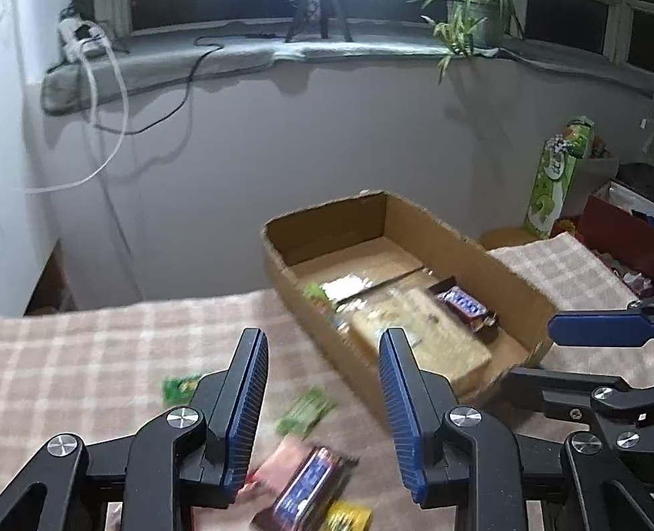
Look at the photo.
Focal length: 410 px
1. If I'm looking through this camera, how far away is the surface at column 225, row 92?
I'd estimate 25.2 in.
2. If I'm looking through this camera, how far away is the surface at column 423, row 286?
I'd estimate 16.5 in.
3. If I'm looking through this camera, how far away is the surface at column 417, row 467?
I'd estimate 2.8 in.
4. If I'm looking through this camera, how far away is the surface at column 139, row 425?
I'd estimate 10.9 in.
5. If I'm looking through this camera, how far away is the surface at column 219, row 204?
I'd estimate 29.7 in.
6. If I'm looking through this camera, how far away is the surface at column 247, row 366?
I'd estimate 3.6 in.
